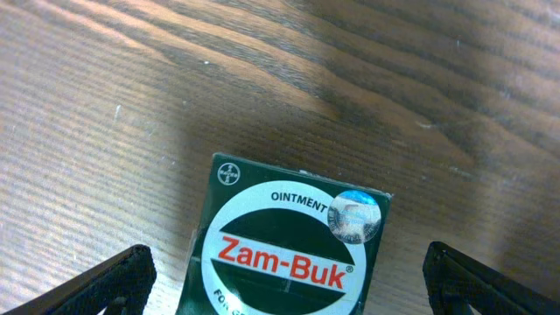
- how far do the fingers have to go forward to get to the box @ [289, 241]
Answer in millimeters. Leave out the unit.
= 6
